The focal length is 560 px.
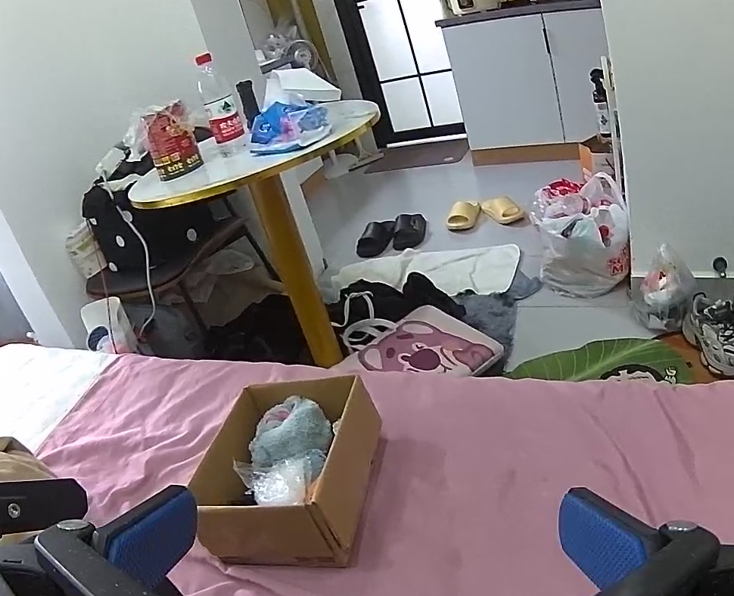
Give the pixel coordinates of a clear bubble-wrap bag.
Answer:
(277, 484)

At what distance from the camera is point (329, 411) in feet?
2.076

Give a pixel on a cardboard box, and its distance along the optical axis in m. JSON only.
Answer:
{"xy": [288, 529], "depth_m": 0.464}

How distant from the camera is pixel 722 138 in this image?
1.141 meters

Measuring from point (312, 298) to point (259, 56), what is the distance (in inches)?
83.93

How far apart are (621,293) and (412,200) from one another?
1251 millimetres

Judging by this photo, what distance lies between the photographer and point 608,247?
1.394 meters

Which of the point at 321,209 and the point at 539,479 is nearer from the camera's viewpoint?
the point at 539,479

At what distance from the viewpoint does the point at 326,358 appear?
1.399 metres

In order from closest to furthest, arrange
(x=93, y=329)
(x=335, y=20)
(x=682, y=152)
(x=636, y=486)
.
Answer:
(x=636, y=486), (x=682, y=152), (x=93, y=329), (x=335, y=20)

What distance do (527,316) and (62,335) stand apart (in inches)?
55.64

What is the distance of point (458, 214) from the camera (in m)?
2.107

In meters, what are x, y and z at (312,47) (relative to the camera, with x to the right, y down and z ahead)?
(-0.315, -1.446, 3.014)

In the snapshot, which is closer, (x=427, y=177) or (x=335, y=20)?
(x=427, y=177)

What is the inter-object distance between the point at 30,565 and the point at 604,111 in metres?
1.731

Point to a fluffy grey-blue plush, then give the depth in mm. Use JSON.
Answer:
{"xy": [288, 431], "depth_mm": 588}

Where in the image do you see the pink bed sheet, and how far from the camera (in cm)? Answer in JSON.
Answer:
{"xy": [587, 439], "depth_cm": 53.8}

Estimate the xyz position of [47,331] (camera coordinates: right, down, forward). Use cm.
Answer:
(-105.1, 8.7, 164.5)

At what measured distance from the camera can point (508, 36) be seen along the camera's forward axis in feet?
7.499

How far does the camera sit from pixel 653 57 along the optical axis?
3.675ft

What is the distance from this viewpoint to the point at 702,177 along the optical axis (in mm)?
1217
